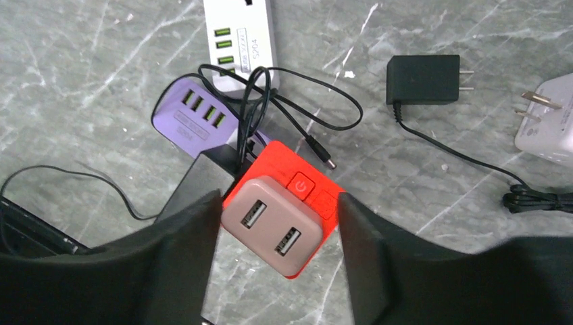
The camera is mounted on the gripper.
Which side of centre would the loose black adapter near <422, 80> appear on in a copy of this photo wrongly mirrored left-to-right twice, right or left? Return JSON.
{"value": "right"}

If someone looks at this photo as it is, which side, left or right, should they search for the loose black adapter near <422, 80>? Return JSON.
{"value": "right"}

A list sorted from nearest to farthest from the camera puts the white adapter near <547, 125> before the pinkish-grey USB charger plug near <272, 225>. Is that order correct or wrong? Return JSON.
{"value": "wrong"}

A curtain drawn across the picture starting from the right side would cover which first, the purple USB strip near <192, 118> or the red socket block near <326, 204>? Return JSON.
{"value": "the red socket block"}

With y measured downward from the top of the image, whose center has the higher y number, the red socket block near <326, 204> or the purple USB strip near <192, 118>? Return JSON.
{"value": "the red socket block"}

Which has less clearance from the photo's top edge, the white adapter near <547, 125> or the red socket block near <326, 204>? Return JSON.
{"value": "the white adapter"}

